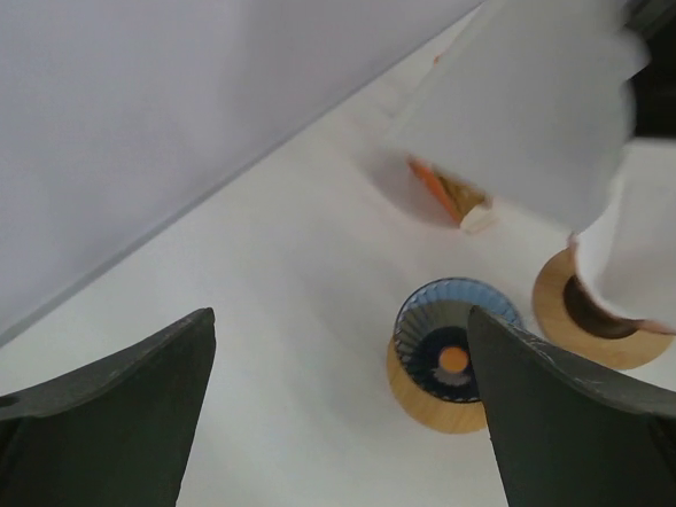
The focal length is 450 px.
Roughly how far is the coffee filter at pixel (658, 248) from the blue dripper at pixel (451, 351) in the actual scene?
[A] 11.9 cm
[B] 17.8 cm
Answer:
B
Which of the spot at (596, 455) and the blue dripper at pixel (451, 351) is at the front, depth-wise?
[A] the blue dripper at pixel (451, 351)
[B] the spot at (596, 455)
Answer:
B
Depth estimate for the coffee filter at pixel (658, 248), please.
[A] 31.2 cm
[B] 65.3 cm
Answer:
A
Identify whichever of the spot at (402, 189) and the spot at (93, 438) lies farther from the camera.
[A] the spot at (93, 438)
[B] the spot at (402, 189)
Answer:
B
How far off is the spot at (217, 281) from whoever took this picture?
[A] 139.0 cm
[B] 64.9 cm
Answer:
B
